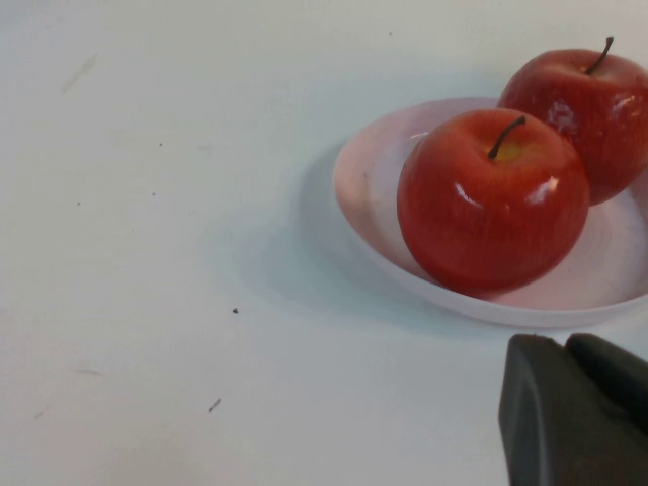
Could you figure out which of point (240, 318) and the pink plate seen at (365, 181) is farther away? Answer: the pink plate seen at (365, 181)
